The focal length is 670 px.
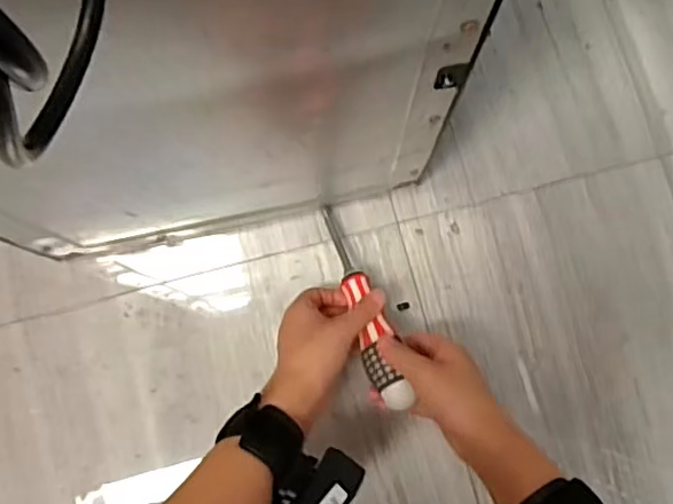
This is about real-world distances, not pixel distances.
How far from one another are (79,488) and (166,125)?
306mm

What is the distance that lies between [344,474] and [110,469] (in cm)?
23.4

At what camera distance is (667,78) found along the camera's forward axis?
2.060ft

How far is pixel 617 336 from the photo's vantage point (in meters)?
0.586

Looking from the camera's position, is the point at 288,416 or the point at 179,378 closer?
the point at 288,416

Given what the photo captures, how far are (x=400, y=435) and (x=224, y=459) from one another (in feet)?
0.709

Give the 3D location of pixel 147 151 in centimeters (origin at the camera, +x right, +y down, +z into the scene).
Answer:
(-14.5, -7.7, 52.8)

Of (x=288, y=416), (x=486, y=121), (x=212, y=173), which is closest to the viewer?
(x=288, y=416)

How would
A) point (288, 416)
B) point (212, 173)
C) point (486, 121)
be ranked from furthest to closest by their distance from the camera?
point (486, 121)
point (212, 173)
point (288, 416)

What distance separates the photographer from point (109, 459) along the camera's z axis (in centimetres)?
56.9

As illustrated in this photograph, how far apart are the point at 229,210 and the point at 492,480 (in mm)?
305

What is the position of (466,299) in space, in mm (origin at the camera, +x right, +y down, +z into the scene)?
(115, 42, 591)

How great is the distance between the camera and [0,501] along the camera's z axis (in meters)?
0.572

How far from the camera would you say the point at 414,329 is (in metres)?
0.588

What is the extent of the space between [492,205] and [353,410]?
0.222 meters

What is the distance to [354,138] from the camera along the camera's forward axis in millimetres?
587

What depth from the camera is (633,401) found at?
576mm

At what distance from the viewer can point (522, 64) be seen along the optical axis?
63.3cm

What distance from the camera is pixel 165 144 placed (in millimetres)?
537

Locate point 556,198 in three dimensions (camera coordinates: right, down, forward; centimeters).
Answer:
(20.3, -4.9, 60.8)

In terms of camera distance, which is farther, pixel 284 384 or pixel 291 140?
pixel 291 140

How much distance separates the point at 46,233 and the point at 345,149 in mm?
248

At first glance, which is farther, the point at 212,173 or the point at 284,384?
the point at 212,173
